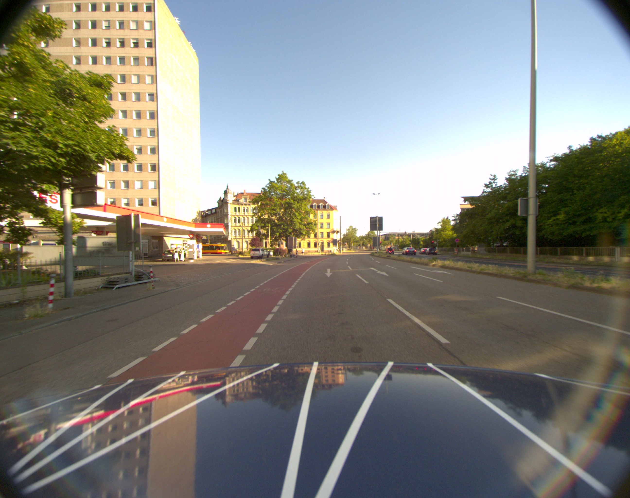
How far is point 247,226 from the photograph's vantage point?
250 ft

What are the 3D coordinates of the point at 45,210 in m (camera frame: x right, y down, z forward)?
(-10.17, -1.54, 8.30)

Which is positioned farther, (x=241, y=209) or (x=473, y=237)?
(x=241, y=209)

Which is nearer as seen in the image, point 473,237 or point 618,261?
point 618,261

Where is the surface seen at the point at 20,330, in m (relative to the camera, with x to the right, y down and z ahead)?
(-6.53, 1.75, 4.88)

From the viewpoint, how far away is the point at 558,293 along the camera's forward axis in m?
7.21

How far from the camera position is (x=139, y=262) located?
10.7 m

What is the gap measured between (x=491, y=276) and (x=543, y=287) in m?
2.41

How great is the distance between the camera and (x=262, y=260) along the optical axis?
87.7 feet

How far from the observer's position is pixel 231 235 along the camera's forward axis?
248ft

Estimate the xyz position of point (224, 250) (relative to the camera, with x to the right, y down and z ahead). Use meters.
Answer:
(-28.16, -0.44, 68.17)

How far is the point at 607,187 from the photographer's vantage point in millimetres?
17355

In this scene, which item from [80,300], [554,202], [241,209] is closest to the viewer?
[80,300]

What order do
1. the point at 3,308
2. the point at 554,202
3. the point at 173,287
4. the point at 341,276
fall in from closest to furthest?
the point at 3,308 < the point at 173,287 < the point at 341,276 < the point at 554,202

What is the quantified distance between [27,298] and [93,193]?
3631 mm

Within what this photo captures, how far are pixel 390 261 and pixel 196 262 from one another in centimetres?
2119

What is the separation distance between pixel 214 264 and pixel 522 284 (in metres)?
22.9

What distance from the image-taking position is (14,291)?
253 inches

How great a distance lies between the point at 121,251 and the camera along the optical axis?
383 inches

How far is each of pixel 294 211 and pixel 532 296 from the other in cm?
3826

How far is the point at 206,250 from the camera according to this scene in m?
68.7

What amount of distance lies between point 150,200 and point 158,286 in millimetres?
33139
